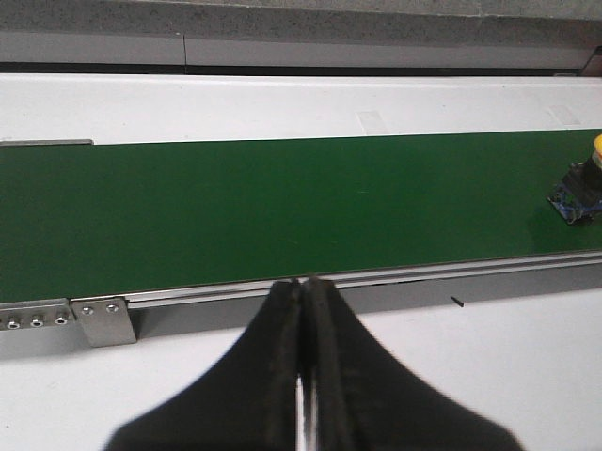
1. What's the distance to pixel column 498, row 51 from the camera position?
~64.3 centimetres
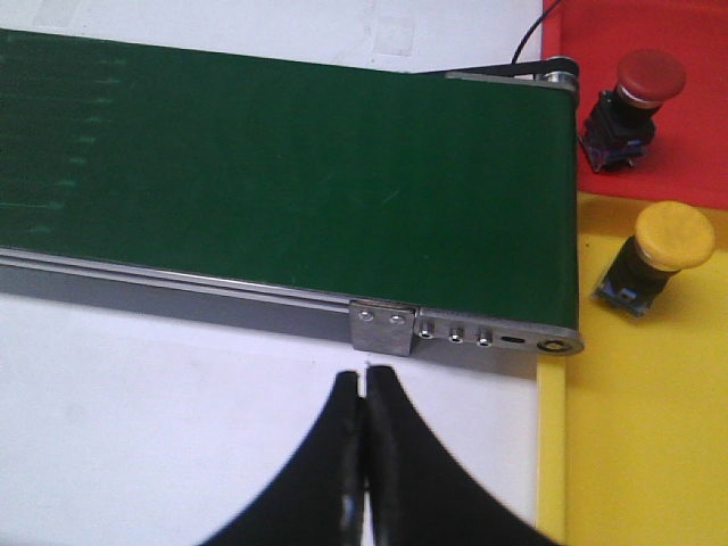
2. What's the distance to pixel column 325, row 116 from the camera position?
~32.4 centimetres
